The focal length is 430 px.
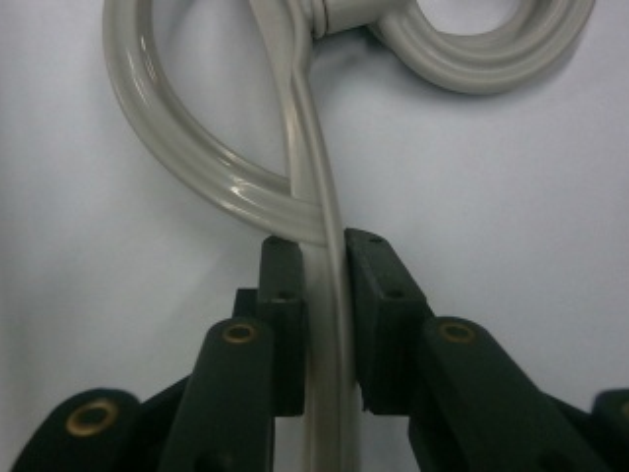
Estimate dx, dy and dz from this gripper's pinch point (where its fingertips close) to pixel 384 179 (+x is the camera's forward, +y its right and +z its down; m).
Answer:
(0.010, 0.018, -0.024)

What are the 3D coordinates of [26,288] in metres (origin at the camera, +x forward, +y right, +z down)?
(0.114, -0.081, 0.015)

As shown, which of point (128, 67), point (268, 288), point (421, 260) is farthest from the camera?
point (421, 260)

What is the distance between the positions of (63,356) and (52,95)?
82mm

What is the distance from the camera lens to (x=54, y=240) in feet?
0.386

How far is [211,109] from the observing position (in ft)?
0.425

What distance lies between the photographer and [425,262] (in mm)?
118

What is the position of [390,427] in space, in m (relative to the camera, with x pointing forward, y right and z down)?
(0.093, 0.016, 0.041)

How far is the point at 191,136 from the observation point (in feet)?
0.311

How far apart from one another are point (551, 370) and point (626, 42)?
4.08 inches

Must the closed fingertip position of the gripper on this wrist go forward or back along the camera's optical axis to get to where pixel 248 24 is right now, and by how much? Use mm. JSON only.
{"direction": "forward", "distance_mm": 24}

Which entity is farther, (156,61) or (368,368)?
(156,61)

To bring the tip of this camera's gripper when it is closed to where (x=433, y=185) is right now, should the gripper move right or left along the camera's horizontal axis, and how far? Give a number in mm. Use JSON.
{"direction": "right", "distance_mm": 32}

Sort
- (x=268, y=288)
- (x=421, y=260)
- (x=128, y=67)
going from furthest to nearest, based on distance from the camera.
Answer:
1. (x=421, y=260)
2. (x=128, y=67)
3. (x=268, y=288)

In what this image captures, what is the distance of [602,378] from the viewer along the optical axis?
0.112m

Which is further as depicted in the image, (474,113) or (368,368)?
(474,113)

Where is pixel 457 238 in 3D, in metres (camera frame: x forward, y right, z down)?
(0.120, 0.039, 0.001)

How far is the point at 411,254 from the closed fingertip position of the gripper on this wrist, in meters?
0.025

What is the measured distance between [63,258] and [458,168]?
0.116 metres

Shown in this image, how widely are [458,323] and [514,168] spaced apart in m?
0.072

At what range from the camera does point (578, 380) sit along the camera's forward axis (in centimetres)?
11.1

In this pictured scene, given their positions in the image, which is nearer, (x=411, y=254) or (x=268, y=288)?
(x=268, y=288)

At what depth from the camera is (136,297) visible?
0.374 feet

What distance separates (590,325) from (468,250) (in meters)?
0.036

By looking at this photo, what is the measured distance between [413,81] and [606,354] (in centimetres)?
9.1

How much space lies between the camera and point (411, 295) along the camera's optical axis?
74 millimetres

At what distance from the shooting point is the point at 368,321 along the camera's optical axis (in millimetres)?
78
